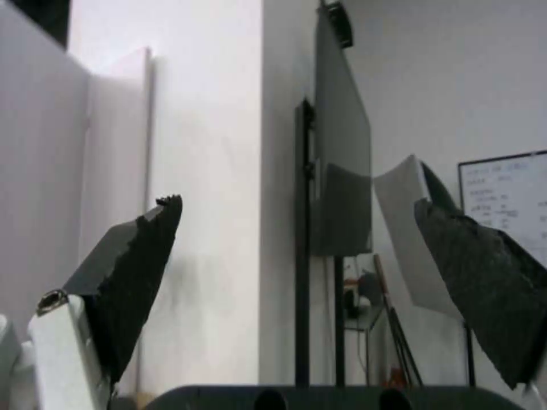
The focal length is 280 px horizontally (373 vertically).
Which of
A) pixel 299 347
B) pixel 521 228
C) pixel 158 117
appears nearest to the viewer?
pixel 299 347

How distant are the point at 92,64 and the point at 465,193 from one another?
8.938 ft

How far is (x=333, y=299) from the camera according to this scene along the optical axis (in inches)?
54.27

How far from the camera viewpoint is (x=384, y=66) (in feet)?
9.733

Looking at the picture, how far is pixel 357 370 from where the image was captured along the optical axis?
1768mm

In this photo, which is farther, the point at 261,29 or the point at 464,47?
the point at 464,47

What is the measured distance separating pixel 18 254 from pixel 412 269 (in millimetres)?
1935

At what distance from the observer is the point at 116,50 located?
4.358ft

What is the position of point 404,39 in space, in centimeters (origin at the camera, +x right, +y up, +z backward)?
(138.6, 132.1, -291.0)

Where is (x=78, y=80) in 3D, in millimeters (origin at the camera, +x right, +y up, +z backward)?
(-906, 433, -1266)

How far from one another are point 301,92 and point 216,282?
27.50 inches

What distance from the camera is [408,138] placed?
2788 millimetres

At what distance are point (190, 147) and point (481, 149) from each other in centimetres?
264.9

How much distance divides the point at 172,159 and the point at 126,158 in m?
0.229

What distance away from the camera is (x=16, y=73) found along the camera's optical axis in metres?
1.051

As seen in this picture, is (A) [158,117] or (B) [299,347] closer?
(B) [299,347]

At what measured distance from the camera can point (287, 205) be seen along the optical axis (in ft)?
3.392

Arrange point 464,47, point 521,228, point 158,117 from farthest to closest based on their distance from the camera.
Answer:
point 464,47, point 521,228, point 158,117

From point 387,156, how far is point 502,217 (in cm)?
106.6

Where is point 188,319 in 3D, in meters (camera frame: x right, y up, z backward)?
(-0.306, -0.306, -0.980)

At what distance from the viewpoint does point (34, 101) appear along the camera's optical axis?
1098mm

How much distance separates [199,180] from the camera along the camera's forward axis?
1.006 m
